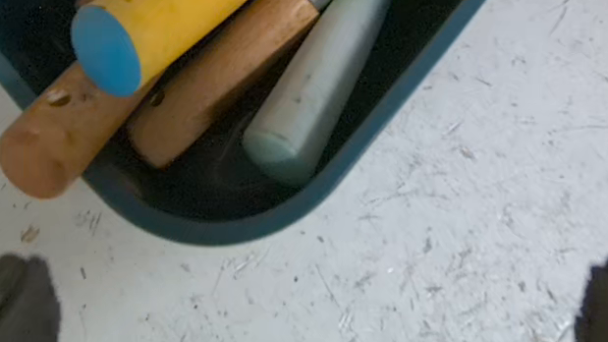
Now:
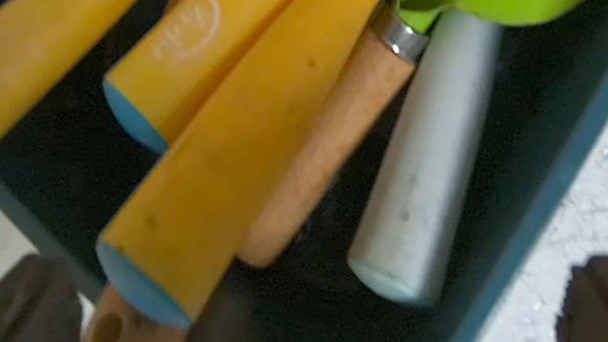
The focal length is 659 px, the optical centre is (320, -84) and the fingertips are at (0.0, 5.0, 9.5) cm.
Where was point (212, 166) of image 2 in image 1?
out of view
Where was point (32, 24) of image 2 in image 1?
out of view
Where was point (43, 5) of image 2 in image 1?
out of view
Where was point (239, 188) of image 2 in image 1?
[194, 1]
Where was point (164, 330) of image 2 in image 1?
[109, 102]
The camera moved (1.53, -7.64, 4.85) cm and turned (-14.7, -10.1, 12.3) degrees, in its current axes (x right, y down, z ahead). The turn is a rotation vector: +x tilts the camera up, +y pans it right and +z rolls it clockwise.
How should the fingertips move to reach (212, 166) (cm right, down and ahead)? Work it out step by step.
Match in image 1: out of view, so can't triangulate
Estimated depth: about 14.3 cm
Right of the camera: about -2.3 cm
Down from the camera: about 5.1 cm
From the fingertips = (right, down, depth) - fingertips = (-2.3, 5.1, 14.3) - (0.0, 5.0, 9.5) = (-2.3, 0.1, 4.8) cm
If I closed now, would that point be between the fingertips? no
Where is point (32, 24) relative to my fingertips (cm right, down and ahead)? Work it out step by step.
Match in image 1: out of view, so can't triangulate
Estimated depth: about 17.6 cm
Right of the camera: about -7.7 cm
Down from the camera: about 2.7 cm
From the fingertips = (right, down, depth) - fingertips = (-7.7, 2.7, 17.6) - (0.0, 5.0, 9.5) = (-7.7, -2.3, 8.1) cm
If I closed now, would that point be between the fingertips? no
